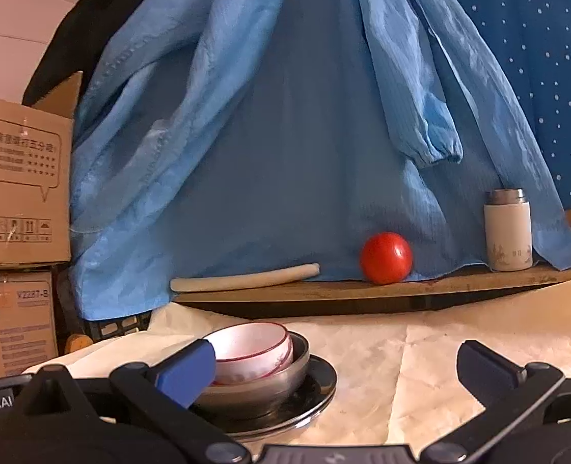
Is pixel (353, 354) more than 300mm from where the picture was taken? Yes or no?
Answer:
yes
What's the distance to pixel (429, 95) from the camera position (millimetres)? Roughly is fine. Just the number.
Answer:
459
Checking: how far is pixel (551, 12) from my camera right now (millimetres)? Roughly is fine. Just the number.
Answer:
398
the depth at pixel (407, 37) (millimetres)? Roughly is fine. Just the number.
Answer:
420
